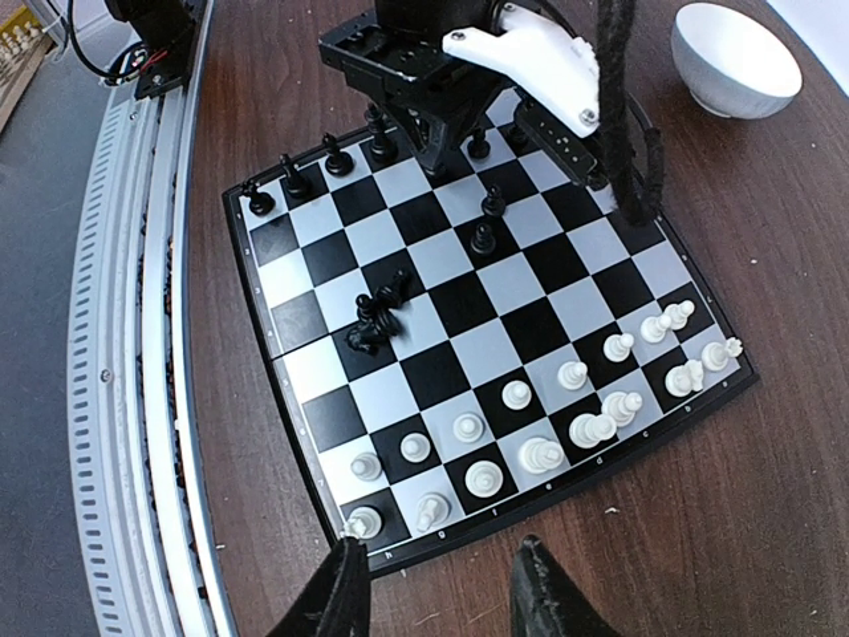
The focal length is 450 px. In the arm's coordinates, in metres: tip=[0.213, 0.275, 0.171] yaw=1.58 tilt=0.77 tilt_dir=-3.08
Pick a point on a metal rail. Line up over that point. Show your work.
Metal rail: pixel (131, 331)
Spot straight below the gripper: (452, 509)
Error right in the picture ≈ -0.243 m
Error up in the picture ≈ 0.113 m
Picture right, in the arm's axes = (cos(yaw), sin(yaw)) = (cos(1.58), sin(1.58)) = (-0.009, 1.000)
Picture up, in the arm's axes = (-sin(yaw), cos(yaw)) = (-1.000, -0.009)
Move = error right · picture right + error up · picture up = -0.243 · (-0.009, 1.000) + 0.113 · (-1.000, -0.009) = (-0.111, -0.244) m
Target = tip + move = (0.213, 0.275) + (-0.111, -0.244) = (0.102, 0.031) m
Distance to move = √((-0.111)² + (-0.244)²) = 0.268 m
Lined up to begin with (within 0.02 m)? 0.268 ≥ 0.02, so no
